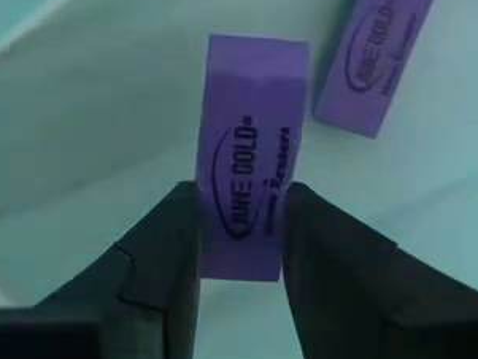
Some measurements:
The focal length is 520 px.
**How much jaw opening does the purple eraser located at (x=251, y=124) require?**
1.8 centimetres

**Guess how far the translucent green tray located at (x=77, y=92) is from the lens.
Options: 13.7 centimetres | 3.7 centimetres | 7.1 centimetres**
13.7 centimetres

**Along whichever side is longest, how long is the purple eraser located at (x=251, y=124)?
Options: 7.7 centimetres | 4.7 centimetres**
4.7 centimetres

